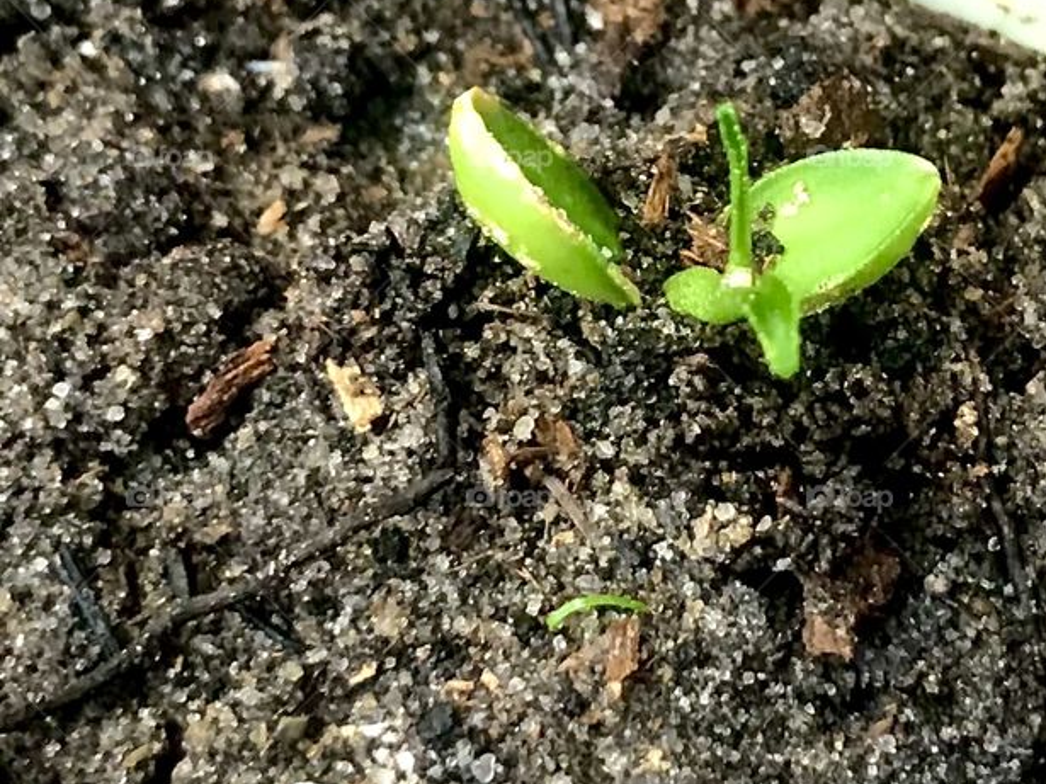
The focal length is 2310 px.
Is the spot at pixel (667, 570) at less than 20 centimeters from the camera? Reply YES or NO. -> YES
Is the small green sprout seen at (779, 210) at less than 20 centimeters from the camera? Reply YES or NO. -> YES
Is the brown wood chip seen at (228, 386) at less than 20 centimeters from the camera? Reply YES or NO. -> YES
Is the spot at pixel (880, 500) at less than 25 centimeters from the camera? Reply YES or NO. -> YES
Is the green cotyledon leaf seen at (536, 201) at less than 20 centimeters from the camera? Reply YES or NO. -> YES
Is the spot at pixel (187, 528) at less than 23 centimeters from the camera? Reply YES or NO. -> YES
